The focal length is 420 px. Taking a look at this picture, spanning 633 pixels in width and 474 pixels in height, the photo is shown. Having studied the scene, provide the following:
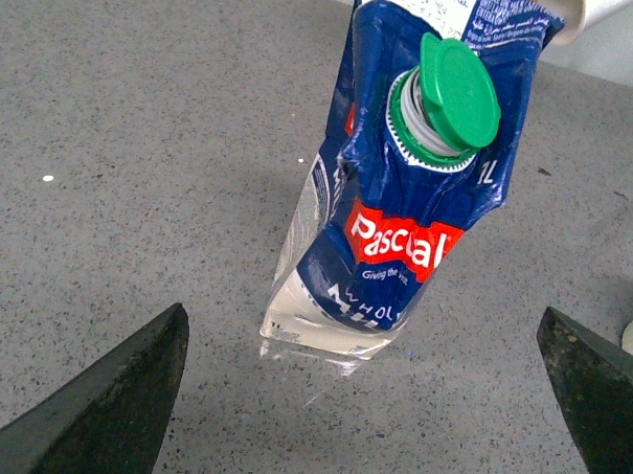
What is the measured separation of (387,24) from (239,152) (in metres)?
0.241

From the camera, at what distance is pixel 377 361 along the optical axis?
271 millimetres

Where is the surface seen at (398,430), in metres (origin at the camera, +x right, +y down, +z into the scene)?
(0.050, 0.119, 0.252)

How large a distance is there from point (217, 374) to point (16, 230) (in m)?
0.162

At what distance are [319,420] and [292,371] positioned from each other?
0.033m

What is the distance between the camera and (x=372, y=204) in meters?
0.116

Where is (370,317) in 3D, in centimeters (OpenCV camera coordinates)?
(1.9, 2.8, 14.4)

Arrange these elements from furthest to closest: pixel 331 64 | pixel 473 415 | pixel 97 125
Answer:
pixel 331 64, pixel 97 125, pixel 473 415

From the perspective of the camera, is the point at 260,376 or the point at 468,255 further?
the point at 468,255

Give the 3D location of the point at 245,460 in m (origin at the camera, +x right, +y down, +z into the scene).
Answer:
(-0.039, 0.124, 0.228)

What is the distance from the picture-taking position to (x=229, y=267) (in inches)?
11.26

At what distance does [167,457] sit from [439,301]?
202 mm

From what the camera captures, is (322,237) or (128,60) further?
(128,60)

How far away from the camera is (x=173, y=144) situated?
33.2cm

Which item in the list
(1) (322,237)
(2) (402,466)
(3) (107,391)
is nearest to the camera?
(3) (107,391)

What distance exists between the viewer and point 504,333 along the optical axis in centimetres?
30.0

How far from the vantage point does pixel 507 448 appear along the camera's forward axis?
10.18 inches

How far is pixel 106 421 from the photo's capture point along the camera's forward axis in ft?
0.226

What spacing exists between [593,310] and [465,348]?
4.93 inches

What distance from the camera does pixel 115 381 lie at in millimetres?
72

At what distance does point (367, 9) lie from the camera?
0.117 metres

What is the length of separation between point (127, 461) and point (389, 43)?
0.116 meters

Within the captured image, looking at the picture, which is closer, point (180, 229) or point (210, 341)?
point (210, 341)
